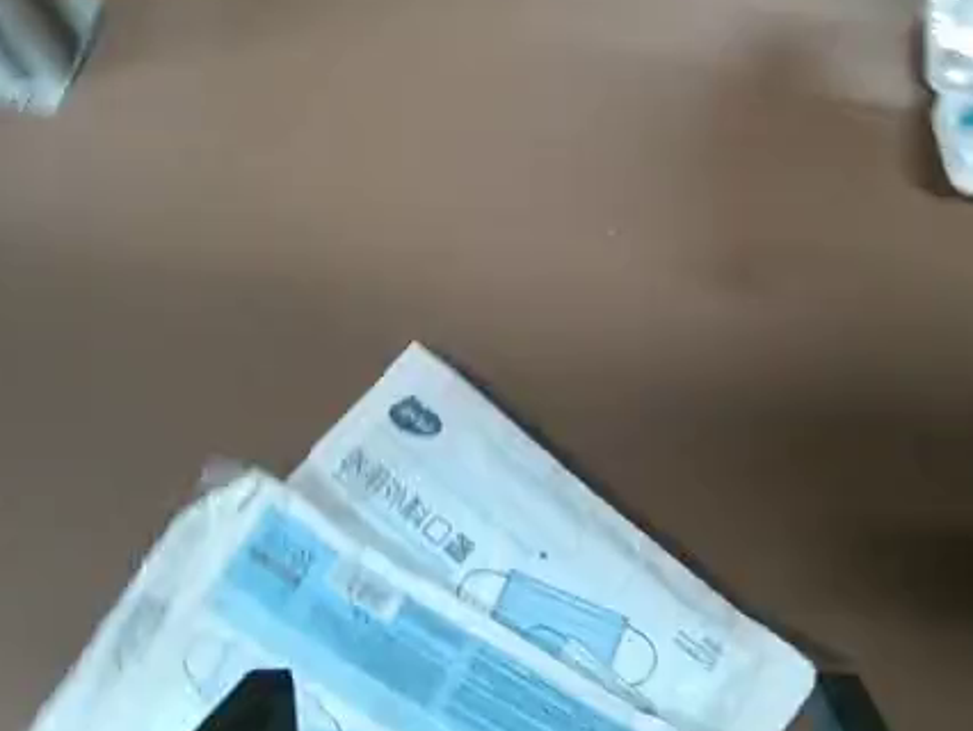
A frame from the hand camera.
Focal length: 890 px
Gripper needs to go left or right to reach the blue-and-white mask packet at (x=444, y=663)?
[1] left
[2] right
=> [1] left
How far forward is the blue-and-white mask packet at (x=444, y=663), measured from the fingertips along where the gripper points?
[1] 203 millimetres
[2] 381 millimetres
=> [1] 203 millimetres
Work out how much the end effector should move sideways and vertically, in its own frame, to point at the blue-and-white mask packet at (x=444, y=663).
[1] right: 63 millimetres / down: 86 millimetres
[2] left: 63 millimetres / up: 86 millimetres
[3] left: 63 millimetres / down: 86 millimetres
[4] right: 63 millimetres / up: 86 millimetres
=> [3] left: 63 millimetres / down: 86 millimetres
